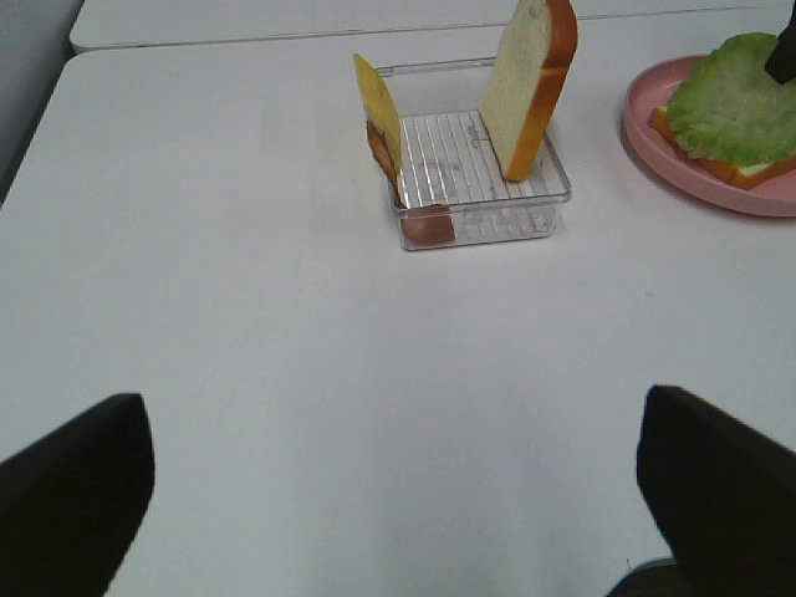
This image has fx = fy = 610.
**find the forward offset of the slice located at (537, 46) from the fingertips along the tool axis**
0.391m.

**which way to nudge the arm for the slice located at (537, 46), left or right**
Right.

